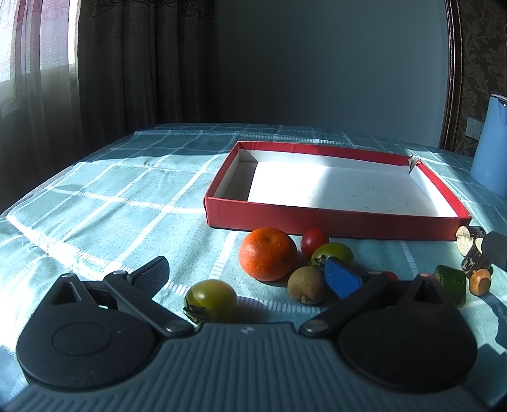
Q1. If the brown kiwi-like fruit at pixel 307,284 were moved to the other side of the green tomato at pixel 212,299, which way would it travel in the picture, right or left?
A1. left

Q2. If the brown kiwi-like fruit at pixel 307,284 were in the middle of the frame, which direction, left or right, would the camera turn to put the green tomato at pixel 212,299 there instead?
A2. left

